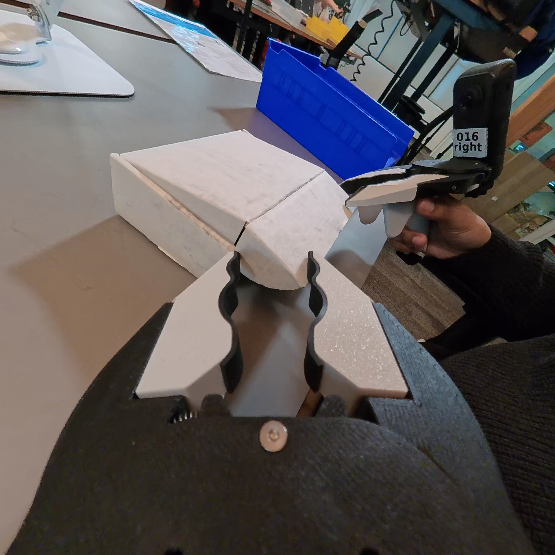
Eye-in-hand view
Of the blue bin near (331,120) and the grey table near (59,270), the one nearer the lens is the grey table.
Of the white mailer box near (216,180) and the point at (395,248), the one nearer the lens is the white mailer box near (216,180).
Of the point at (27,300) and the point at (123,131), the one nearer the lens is the point at (27,300).
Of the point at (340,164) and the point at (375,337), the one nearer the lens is the point at (375,337).
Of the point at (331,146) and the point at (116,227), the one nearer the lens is the point at (116,227).
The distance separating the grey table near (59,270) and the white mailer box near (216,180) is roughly 11.7 centimeters.
